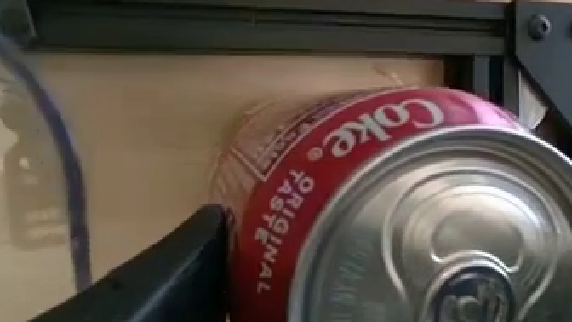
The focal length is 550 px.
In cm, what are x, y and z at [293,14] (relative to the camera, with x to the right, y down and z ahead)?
(0.3, -4.9, 18.4)

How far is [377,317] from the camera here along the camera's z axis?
81 millimetres

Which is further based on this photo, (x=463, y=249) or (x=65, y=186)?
(x=65, y=186)

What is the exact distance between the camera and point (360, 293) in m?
0.081

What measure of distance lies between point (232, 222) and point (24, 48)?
108mm

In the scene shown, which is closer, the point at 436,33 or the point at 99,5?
the point at 99,5

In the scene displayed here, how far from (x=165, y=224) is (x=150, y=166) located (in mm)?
20

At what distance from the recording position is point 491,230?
0.268 ft

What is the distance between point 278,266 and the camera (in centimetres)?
8.3

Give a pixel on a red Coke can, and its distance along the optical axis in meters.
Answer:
(400, 235), 0.080 meters

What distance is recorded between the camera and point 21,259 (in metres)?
0.185

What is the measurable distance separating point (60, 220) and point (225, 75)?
0.070 meters

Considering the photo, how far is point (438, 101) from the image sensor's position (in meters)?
0.087

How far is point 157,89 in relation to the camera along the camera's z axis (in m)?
0.188

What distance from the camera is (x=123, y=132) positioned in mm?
187

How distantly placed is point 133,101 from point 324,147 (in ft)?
0.379

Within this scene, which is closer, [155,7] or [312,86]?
[155,7]

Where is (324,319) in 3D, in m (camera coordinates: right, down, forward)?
(0.006, 0.023, 0.081)
